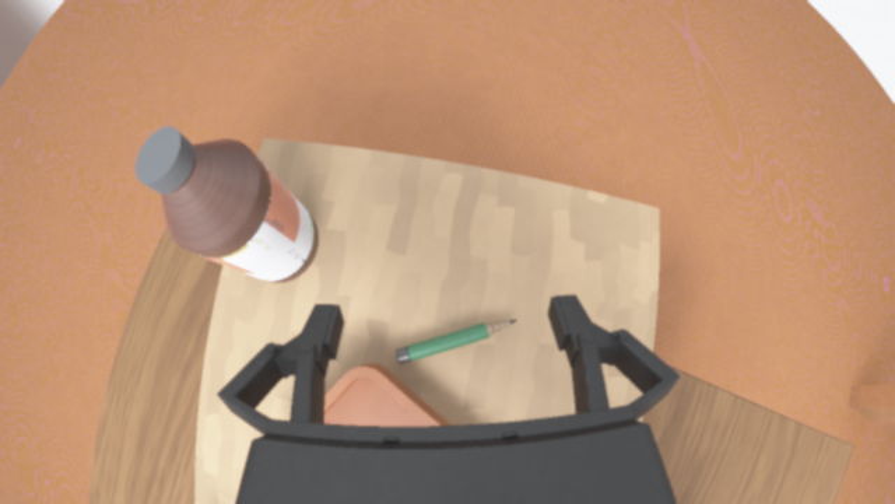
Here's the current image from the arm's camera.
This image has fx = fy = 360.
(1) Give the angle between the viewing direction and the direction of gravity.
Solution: 13°
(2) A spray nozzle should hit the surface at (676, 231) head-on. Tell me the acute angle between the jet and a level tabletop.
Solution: 90°
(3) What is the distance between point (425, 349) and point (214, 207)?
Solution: 6.7 in
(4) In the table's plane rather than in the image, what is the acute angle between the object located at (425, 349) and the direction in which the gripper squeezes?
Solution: 15°
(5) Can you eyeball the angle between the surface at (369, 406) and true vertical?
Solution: 90°
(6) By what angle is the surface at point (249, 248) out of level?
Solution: 90°
